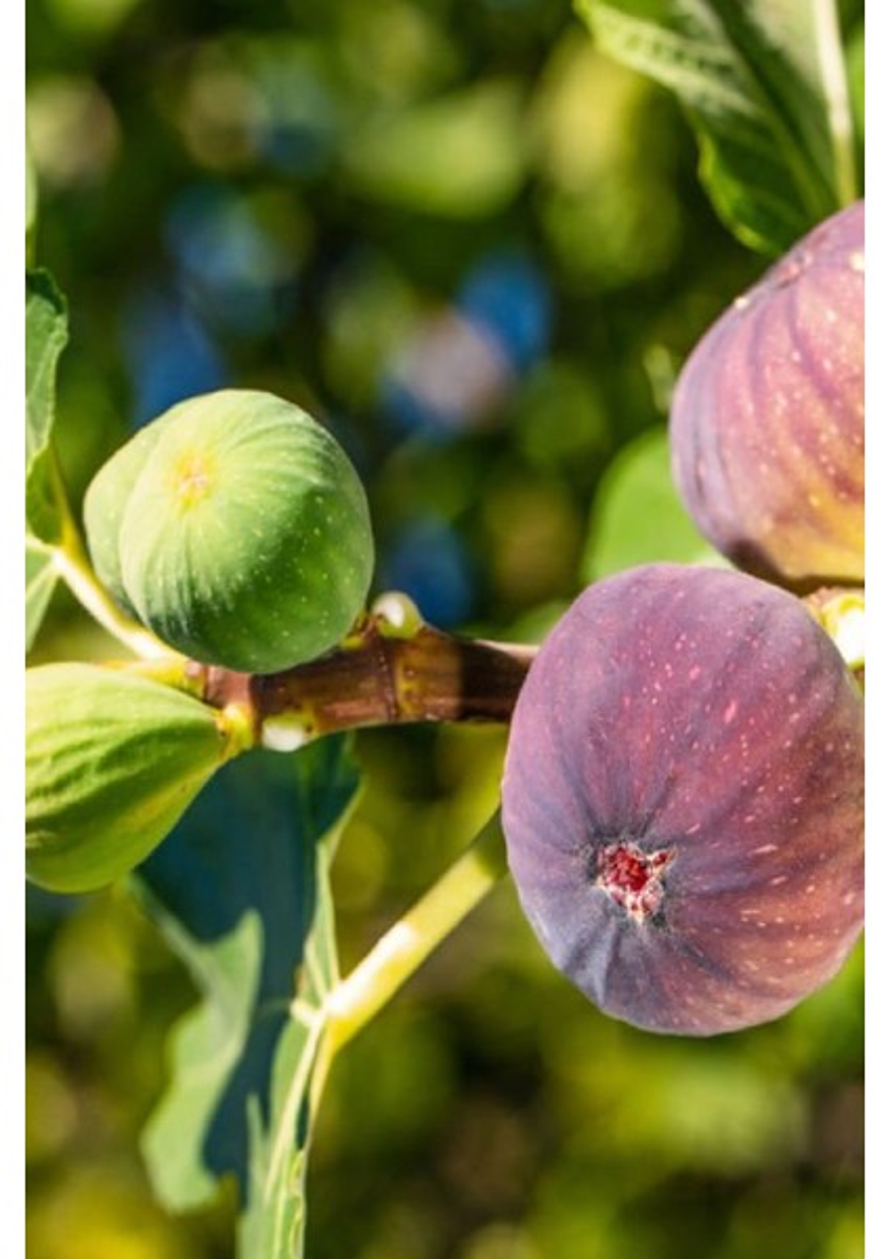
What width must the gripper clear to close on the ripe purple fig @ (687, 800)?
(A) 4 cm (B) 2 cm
A
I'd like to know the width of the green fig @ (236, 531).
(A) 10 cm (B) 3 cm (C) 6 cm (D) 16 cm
B
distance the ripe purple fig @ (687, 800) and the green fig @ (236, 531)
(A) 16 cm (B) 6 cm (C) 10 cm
B
